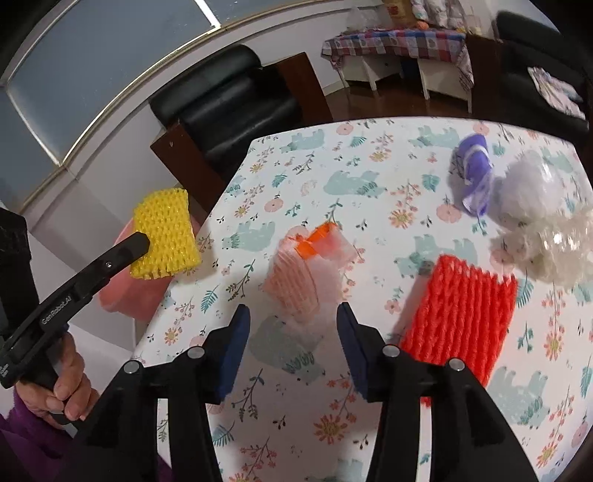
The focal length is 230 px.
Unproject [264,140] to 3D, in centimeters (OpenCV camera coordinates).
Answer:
(-4.9, -18.1, 33.7)

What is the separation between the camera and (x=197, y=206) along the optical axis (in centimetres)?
138.2

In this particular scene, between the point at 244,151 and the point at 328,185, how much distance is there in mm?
942

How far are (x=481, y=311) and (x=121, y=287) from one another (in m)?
0.351

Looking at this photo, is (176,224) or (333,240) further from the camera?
(176,224)

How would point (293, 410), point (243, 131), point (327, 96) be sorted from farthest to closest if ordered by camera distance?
point (327, 96) > point (243, 131) > point (293, 410)

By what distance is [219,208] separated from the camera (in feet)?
0.926

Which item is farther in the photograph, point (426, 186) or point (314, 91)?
point (314, 91)

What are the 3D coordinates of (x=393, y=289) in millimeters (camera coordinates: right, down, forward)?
(69, 26, 148)

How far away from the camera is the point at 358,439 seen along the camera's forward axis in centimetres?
9.9

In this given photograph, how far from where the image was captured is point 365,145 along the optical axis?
245 millimetres

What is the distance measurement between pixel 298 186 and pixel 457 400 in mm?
243

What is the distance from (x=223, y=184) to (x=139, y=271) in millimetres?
1056

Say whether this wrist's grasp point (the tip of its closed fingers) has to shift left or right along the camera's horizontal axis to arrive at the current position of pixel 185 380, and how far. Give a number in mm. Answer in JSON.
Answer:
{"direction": "left", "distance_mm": 38}

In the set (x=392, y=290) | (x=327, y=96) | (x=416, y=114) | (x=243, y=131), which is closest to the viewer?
(x=392, y=290)

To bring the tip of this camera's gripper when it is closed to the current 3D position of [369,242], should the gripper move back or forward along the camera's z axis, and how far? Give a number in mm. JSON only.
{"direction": "forward", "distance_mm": 47}

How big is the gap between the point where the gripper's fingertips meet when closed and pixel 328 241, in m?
0.047

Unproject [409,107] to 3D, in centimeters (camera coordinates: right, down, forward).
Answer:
(74.9, -94.4, 113.6)

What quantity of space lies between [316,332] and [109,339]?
1025 mm

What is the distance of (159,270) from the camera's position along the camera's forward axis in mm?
157

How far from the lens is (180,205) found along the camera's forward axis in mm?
174

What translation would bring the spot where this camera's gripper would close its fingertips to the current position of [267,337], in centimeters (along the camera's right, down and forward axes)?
(-2.2, 2.9, 3.7)

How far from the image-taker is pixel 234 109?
120.9cm

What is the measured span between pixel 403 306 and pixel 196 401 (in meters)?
0.133

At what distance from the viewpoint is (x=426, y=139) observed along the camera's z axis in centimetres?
20.9

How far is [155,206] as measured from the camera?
0.167 meters

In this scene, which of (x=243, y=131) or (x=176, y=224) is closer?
(x=176, y=224)
